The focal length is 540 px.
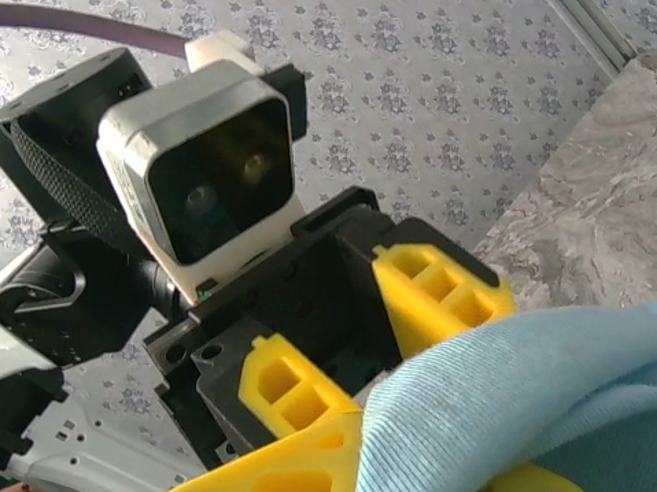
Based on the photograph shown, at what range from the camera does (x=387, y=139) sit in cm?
78.2

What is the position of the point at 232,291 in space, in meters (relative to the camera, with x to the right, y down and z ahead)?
(-0.029, 0.014, 0.165)

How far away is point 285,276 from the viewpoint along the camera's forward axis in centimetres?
17.2

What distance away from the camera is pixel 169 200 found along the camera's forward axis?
13.8 cm

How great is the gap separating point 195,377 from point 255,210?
0.055 meters

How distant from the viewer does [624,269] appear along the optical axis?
1.682 feet

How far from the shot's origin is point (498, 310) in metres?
0.148

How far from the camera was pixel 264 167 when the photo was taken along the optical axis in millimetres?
153

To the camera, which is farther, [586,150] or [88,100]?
[586,150]

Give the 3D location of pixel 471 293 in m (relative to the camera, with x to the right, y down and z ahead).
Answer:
(0.041, 0.014, 0.154)

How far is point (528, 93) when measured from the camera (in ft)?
2.645

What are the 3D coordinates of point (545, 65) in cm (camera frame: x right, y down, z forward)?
(33.6, -28.1, 80.1)

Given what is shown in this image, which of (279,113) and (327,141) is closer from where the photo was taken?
(279,113)

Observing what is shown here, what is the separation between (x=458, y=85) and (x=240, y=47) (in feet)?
2.286

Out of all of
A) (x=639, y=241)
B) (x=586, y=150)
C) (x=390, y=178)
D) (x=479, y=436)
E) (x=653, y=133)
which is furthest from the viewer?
(x=390, y=178)

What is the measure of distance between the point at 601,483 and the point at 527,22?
2.723ft

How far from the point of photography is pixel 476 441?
6.4 cm

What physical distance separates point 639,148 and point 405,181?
31.9cm

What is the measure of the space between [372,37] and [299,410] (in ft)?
2.310

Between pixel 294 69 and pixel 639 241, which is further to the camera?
pixel 639 241

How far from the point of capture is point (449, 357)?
75mm

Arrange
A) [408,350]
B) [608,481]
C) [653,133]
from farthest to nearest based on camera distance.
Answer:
[653,133] → [408,350] → [608,481]

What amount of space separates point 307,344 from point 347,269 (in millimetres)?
29
